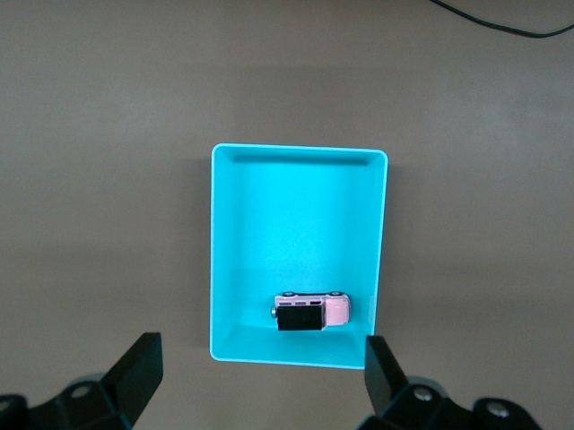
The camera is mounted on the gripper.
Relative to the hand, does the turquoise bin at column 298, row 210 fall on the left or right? Right.
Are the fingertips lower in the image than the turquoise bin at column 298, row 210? Yes.
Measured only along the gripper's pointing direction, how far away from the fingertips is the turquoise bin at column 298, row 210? 0.409 m.
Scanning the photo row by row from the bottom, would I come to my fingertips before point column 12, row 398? No.
